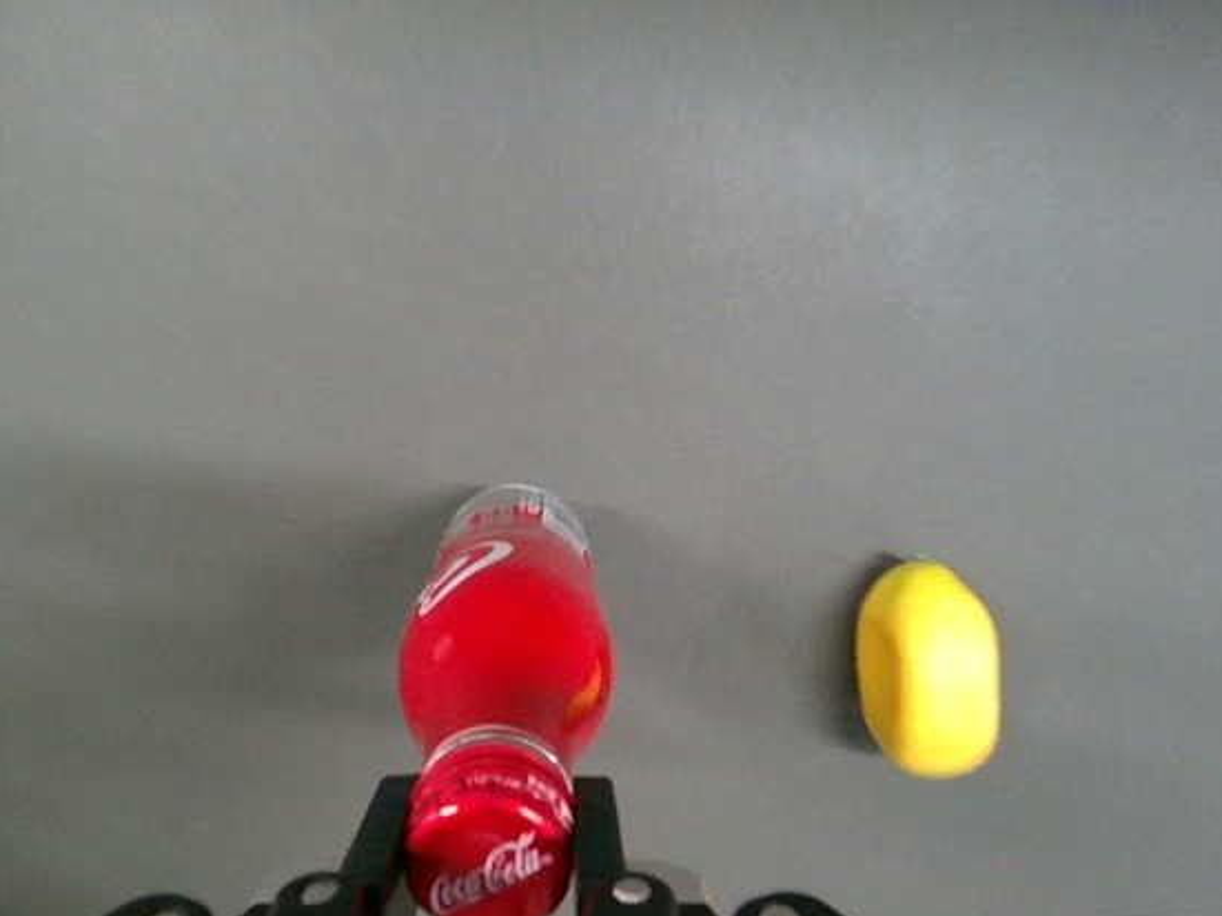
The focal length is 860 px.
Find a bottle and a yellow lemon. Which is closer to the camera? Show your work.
Bottle: at (506, 648), depth: about 17.5 cm
Yellow lemon: at (930, 648), depth: about 31.2 cm
Comparison: 17.5 < 31.2
Closer to the camera: bottle
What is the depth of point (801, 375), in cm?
33.4
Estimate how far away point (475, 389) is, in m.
0.336
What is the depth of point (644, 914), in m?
0.103
